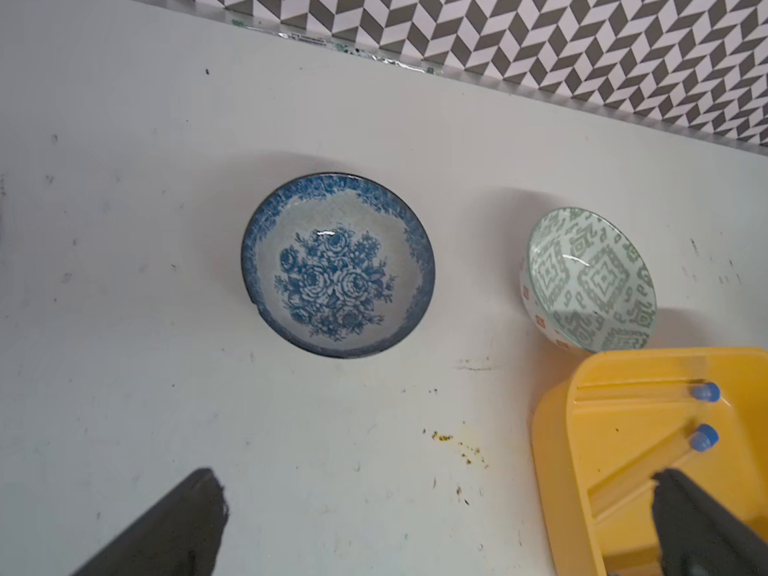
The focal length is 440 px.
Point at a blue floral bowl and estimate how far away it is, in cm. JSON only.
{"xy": [337, 261], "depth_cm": 31.6}
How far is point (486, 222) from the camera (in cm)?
40.6
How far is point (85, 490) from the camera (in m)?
0.231
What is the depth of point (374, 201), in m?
0.310
